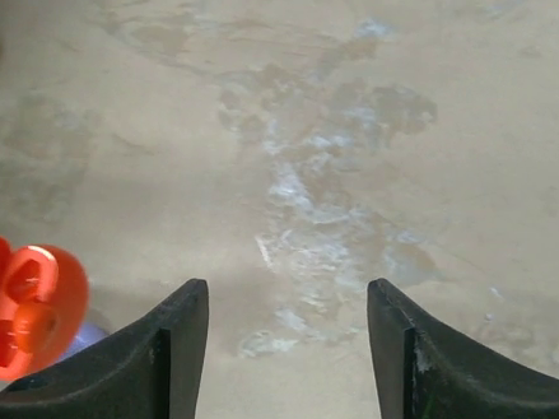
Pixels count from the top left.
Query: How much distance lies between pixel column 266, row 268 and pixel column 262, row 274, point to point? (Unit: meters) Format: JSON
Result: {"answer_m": 0.004}
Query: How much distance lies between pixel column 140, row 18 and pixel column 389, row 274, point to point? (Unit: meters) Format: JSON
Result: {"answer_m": 0.231}
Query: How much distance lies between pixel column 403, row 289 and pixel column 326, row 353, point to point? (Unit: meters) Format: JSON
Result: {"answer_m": 0.053}
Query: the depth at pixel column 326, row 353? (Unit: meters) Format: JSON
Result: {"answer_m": 0.264}
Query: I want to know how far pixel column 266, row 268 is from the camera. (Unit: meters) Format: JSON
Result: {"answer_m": 0.282}
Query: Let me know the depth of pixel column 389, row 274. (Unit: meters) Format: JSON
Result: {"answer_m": 0.262}
